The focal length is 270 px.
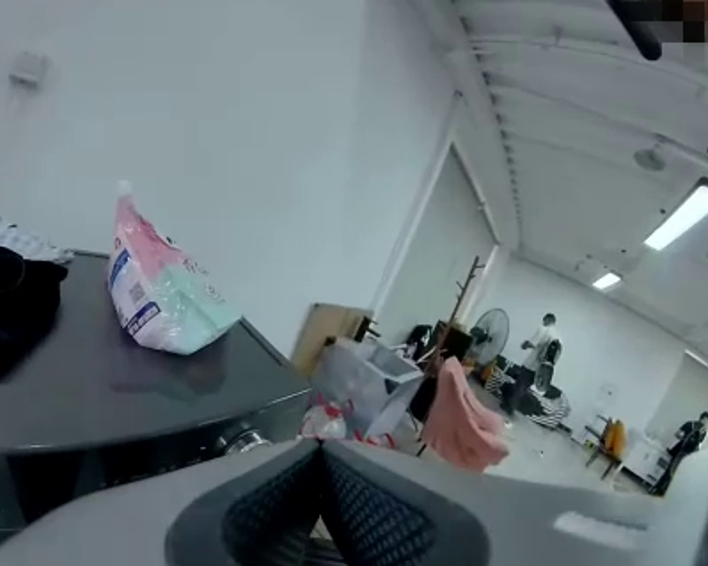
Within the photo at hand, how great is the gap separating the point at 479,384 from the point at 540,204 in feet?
9.94

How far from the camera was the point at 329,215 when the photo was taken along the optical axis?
1253 mm

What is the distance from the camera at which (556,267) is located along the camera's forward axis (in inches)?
169.79

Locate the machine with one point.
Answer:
[11, 398]

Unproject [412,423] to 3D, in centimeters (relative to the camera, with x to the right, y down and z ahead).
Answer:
(60.4, 135.9, 241.4)

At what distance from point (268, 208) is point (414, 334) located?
272.6 centimetres

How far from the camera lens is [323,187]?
1.16 meters

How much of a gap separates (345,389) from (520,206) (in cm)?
355.6

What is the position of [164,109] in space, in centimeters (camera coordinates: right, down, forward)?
(-52.0, -51.9, 59.2)

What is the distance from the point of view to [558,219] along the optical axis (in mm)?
3170

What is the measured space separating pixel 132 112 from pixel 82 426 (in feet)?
2.70

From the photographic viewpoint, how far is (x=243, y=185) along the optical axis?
2.889 feet

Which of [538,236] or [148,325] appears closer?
[148,325]

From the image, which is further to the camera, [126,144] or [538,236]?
[538,236]

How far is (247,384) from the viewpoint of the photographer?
271mm

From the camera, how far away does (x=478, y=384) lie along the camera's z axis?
4.38 m

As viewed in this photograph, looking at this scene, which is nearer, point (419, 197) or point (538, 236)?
point (419, 197)

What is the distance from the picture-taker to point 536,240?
14.168 ft
